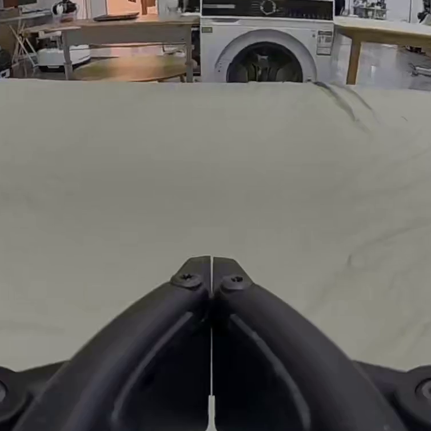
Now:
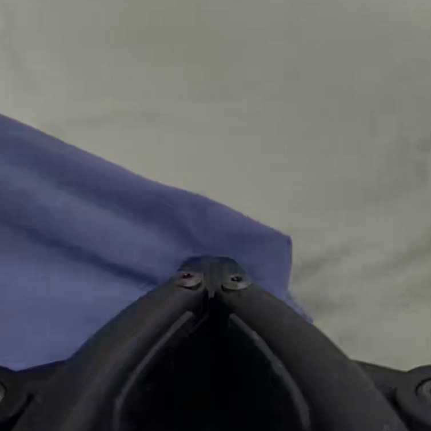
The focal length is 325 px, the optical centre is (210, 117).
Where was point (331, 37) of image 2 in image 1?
[203, 250]
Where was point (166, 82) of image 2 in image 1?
[67, 299]
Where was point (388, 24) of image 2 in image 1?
[263, 225]
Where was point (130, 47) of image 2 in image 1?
[47, 259]
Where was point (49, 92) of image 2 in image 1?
out of view
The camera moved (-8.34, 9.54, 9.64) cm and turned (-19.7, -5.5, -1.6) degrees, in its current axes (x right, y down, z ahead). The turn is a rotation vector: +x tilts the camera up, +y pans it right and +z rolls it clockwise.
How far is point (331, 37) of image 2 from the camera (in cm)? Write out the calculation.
Match in image 1: (203, 250)
Lens distortion: too large to triangulate
Estimated depth ≈ 27.1 cm
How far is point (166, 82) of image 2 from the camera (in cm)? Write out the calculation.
Match in image 1: (67, 299)
Lens distortion: too large to triangulate
Estimated depth ≈ 22.3 cm
